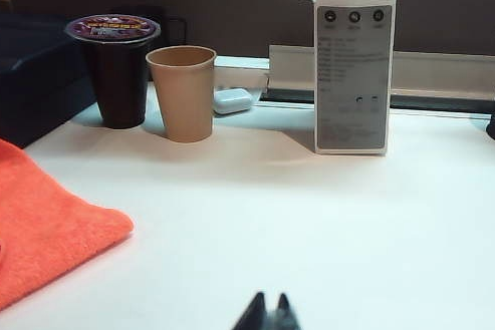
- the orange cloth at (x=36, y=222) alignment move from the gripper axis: 21 centimetres left / 16 centimetres down.
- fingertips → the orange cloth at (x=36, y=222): 33 centimetres.
